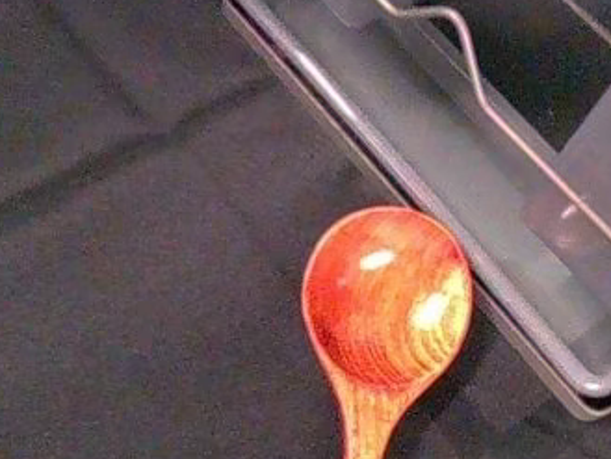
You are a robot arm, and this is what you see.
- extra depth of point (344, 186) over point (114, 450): 66 millimeters
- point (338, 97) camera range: 307 millimeters
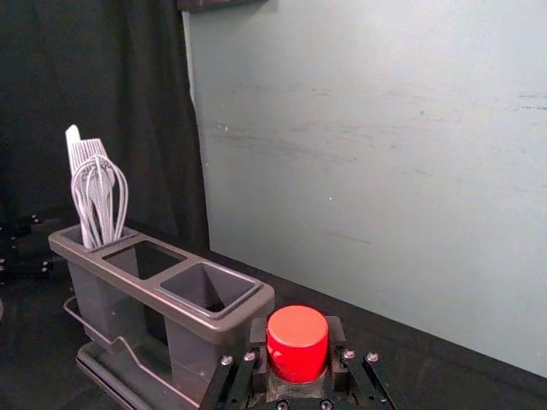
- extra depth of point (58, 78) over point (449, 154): 125 millimeters
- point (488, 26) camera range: 542 millimeters
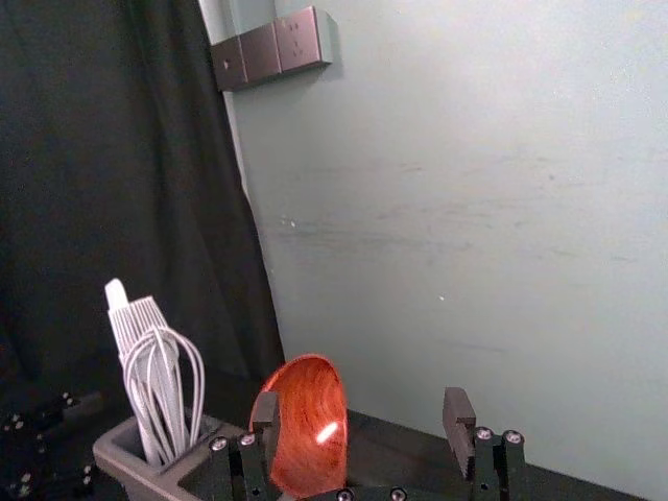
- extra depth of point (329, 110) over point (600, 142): 213 millimeters
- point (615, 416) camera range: 644 millimeters
